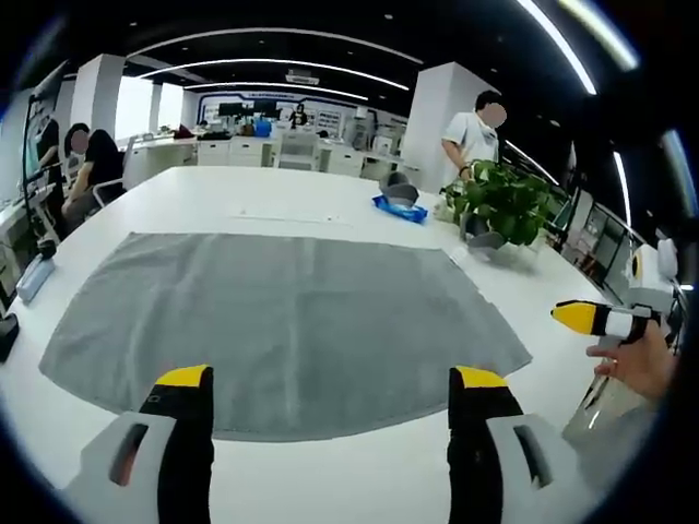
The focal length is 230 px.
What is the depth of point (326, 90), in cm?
487.2
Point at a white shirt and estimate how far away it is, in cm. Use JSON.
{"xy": [476, 139], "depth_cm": 118.2}
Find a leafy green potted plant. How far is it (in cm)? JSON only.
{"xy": [508, 199], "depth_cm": 51.7}
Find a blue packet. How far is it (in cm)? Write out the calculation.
Pixel: (416, 213)
Edges: (372, 199), (425, 217)
Apparent span = sqrt((425 - 372)^2 + (217 - 199)^2) = 56 px
Actual span ≈ 17.5 cm
Distance from the camera = focal length * actual span / apparent span = 230 * 17.5 / 56 = 71.9 cm
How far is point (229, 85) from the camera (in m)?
4.266
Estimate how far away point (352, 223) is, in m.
0.555
